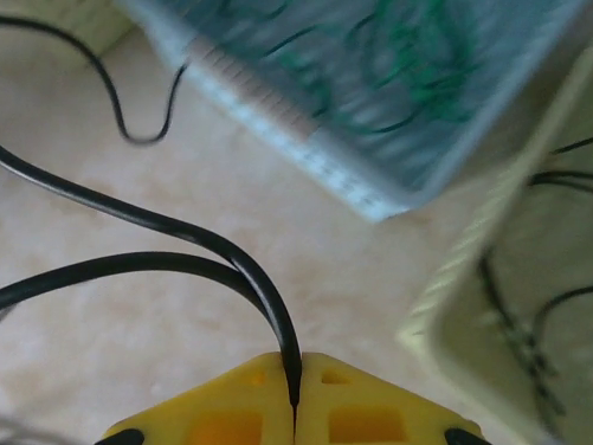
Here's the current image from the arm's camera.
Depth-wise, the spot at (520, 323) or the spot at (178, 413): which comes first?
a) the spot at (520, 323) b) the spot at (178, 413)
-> b
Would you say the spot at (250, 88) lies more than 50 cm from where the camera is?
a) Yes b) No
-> b
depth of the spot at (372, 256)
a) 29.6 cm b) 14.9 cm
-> a
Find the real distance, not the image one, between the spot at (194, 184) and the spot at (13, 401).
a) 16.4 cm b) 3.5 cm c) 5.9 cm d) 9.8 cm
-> a
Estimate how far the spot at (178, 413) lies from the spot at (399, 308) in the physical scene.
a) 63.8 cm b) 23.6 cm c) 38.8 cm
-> b
